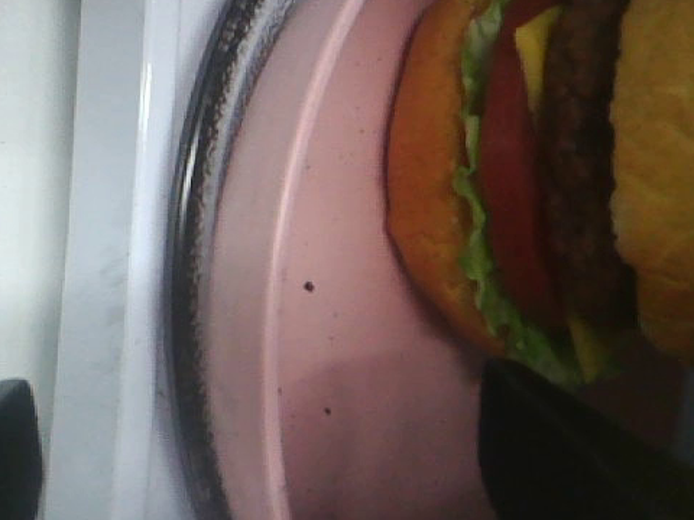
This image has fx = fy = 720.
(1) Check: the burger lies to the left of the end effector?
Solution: No
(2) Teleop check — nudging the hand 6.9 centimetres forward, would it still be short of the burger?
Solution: No
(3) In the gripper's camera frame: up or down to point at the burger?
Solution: Up
